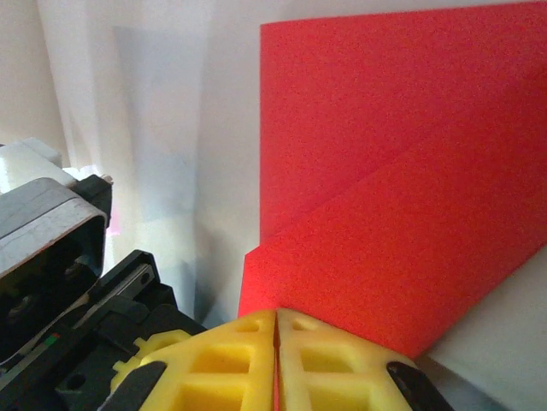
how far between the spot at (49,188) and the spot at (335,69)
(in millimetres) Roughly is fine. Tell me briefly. Straight line: 91 mm.
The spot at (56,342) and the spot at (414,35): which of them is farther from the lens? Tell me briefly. Probably the spot at (56,342).
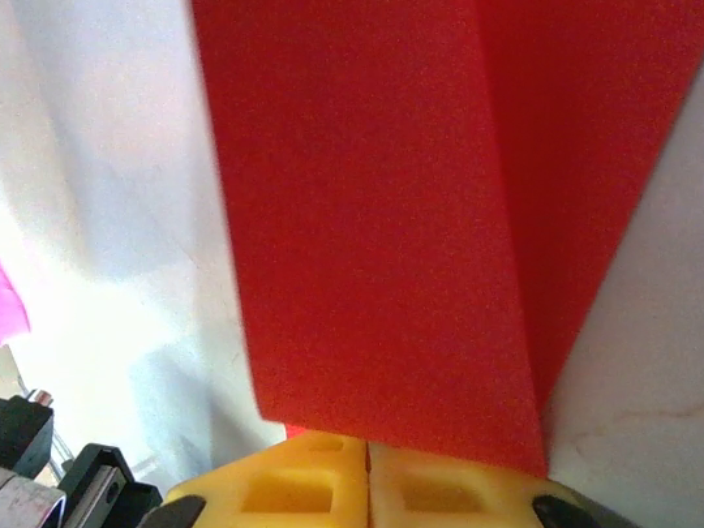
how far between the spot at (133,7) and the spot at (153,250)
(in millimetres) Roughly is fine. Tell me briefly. Straight line: 66 mm.
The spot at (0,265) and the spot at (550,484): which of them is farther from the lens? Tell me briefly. Probably the spot at (0,265).
